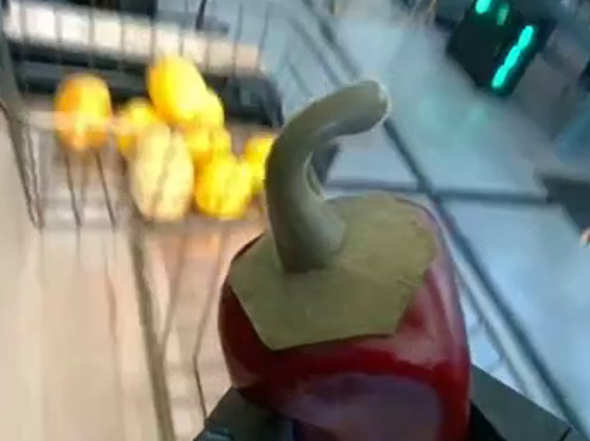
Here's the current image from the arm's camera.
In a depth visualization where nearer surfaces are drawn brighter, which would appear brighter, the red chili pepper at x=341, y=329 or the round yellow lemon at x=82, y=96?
the red chili pepper

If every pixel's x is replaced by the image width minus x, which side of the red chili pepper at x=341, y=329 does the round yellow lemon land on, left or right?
right

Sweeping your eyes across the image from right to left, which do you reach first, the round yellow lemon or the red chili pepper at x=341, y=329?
the red chili pepper

